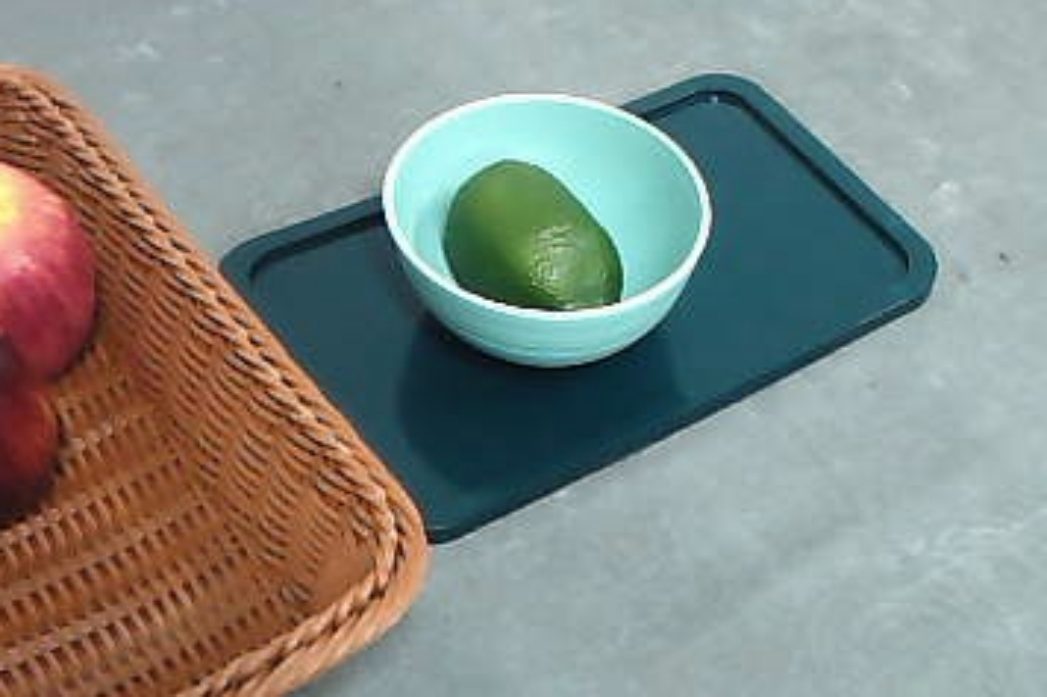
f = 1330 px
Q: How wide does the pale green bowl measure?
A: Approximately 0.121 m
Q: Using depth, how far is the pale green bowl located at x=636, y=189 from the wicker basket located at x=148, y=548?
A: Approximately 0.227 m
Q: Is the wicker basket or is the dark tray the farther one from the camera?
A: The dark tray
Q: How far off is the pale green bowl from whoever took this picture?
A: Approximately 0.528 m
